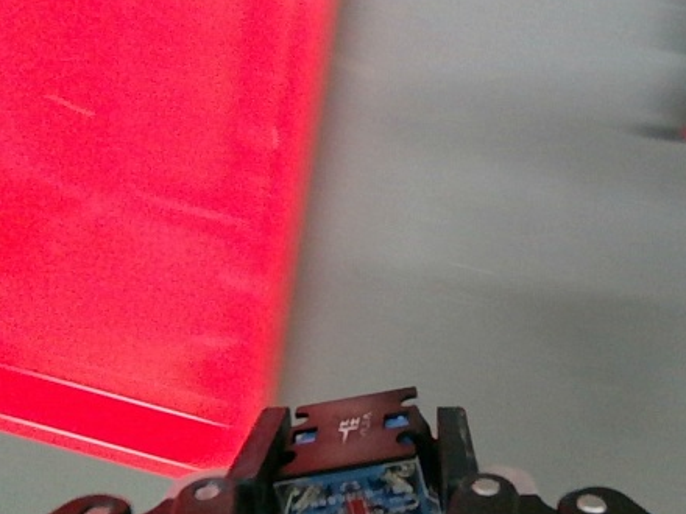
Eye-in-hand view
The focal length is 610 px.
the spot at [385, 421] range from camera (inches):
5.8
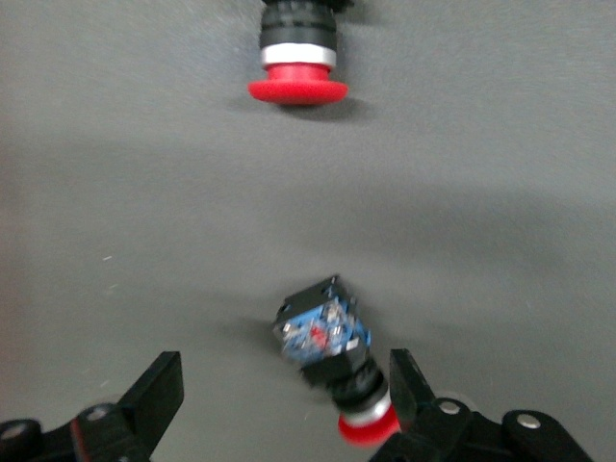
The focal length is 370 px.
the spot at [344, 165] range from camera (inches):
6.8
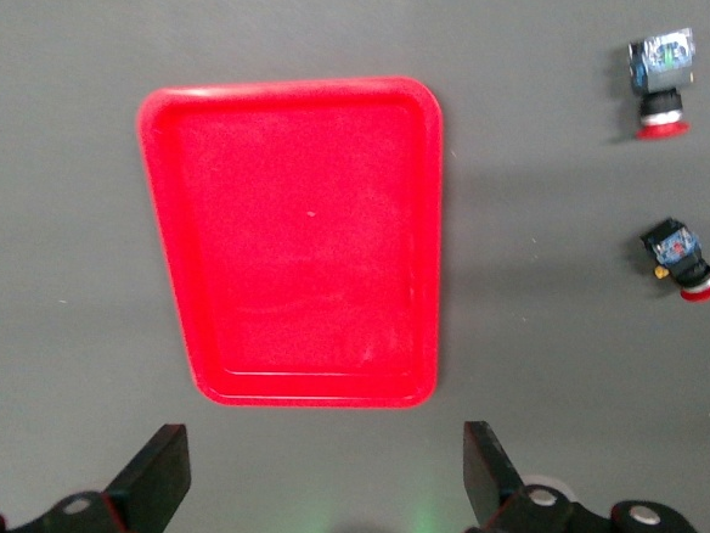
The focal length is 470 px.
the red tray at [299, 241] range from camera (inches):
18.5
